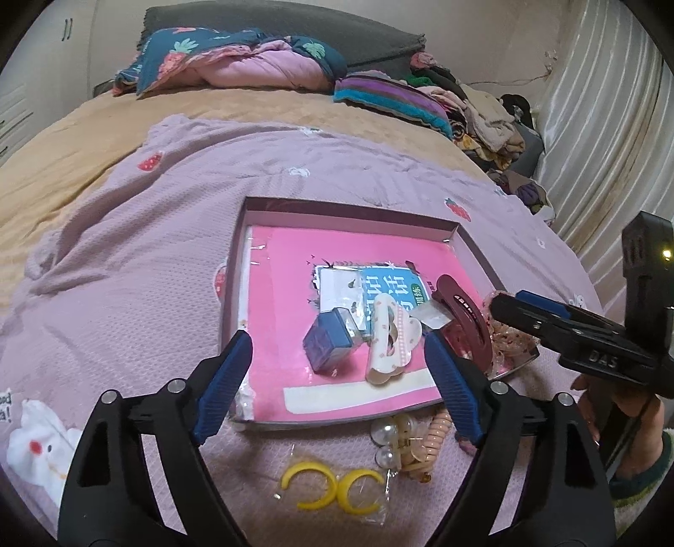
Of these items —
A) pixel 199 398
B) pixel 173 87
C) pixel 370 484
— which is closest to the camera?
pixel 199 398

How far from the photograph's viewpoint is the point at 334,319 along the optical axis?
178 mm

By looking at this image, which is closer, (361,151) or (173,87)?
(361,151)

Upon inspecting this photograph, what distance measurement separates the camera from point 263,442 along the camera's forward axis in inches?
5.62

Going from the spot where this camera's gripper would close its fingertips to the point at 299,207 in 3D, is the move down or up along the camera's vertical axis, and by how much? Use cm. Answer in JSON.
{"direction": "up", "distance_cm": 10.4}

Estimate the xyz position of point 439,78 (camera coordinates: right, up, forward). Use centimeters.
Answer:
(71.5, 132.0, 133.6)

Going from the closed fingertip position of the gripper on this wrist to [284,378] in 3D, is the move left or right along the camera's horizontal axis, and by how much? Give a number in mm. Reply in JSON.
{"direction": "left", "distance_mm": 39}

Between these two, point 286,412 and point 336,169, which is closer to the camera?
point 286,412

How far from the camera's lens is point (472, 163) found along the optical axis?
852mm

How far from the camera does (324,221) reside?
0.31 m

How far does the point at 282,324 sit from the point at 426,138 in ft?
3.16

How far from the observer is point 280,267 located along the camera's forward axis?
0.838 ft

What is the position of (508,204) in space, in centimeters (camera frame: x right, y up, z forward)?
(49.3, 18.3, 60.9)

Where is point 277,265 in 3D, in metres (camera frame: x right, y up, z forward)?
(-0.059, 0.002, 0.256)

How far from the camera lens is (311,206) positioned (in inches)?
11.51

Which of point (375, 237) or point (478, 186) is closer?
point (375, 237)

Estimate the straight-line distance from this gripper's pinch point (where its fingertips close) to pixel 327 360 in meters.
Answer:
0.06

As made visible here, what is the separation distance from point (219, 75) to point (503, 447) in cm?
125.1

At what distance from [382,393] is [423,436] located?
0.164 feet

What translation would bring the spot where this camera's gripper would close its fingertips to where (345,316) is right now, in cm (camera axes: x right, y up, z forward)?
(0.7, 0.0, 5.4)

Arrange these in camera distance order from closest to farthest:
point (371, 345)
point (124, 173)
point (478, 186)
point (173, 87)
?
point (371, 345)
point (124, 173)
point (478, 186)
point (173, 87)

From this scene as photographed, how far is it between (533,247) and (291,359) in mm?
566

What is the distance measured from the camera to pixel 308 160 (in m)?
0.43

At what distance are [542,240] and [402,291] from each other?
534 mm

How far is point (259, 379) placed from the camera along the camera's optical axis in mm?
175

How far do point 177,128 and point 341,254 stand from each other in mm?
433

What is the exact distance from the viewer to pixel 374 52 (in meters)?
1.39
